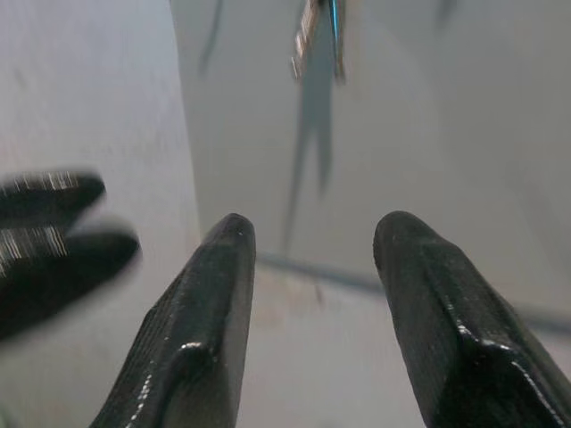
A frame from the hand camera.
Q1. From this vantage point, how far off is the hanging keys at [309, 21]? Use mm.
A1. 159

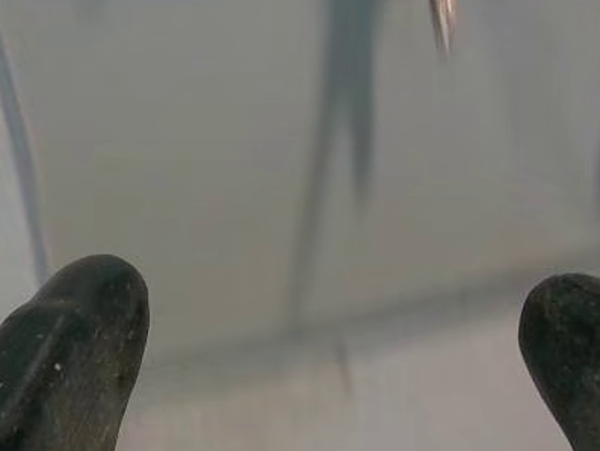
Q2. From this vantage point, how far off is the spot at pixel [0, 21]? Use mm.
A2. 147

